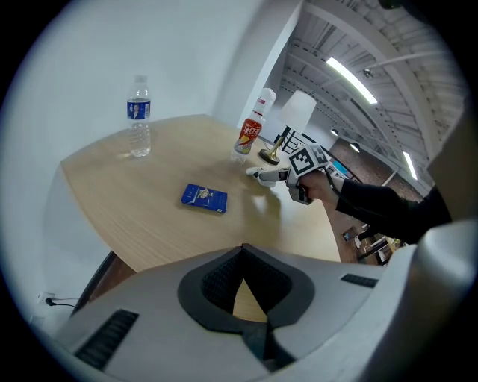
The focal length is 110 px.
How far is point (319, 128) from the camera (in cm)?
444.6
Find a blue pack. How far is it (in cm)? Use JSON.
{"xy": [203, 198], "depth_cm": 25.5}
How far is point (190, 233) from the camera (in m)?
0.198
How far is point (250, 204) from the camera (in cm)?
31.5
